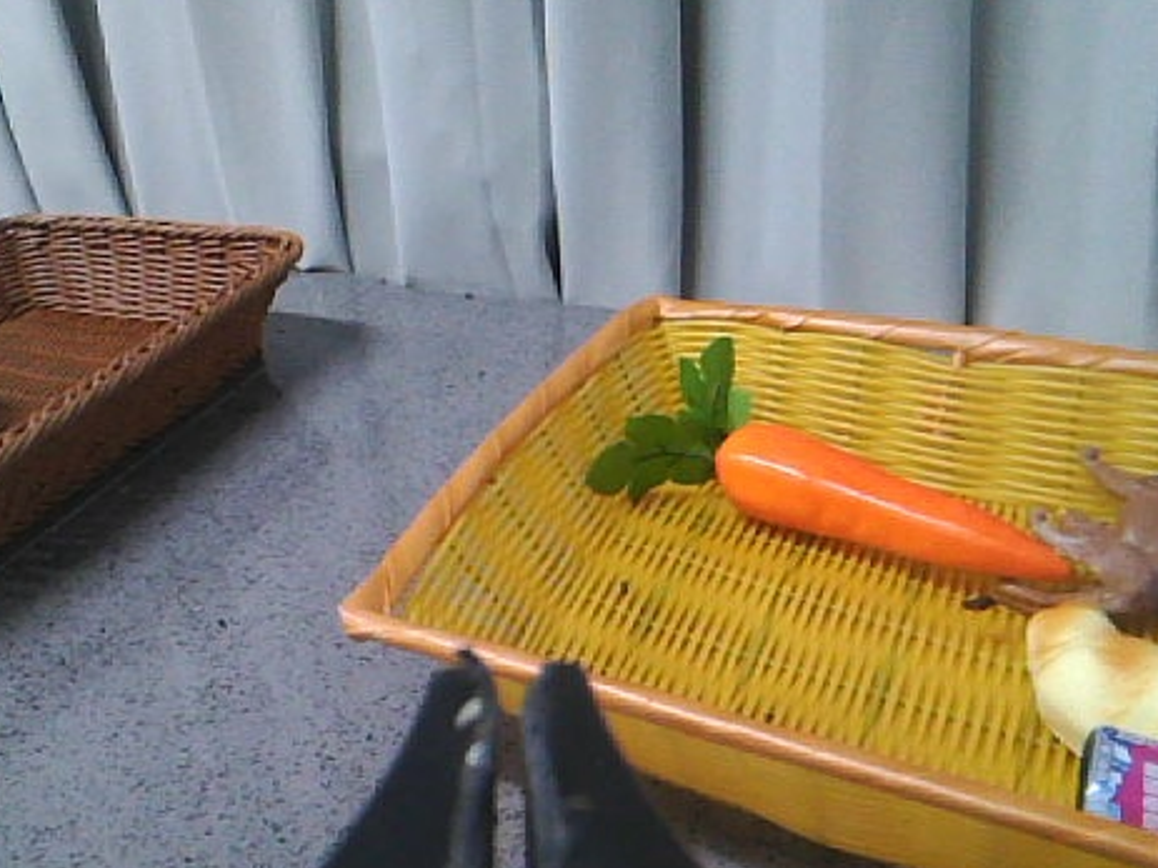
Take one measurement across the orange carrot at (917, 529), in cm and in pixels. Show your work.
Real span: about 13.3 cm
Opposite edges: (719, 450), (1042, 579)
Span in the image = sqrt((1042 - 719)^2 + (579 - 450)^2) = 348 px
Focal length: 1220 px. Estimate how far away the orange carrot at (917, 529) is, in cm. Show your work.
Distance from the camera = focal length * real span / span in the image = 1220 * 13.3 / 348 = 46.6 cm
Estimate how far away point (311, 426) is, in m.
0.66
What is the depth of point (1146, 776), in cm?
33.3
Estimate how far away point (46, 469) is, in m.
0.56
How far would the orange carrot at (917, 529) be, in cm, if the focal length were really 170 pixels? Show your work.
Distance from the camera = focal length * real span / span in the image = 170 * 13.3 / 348 = 6.5 cm
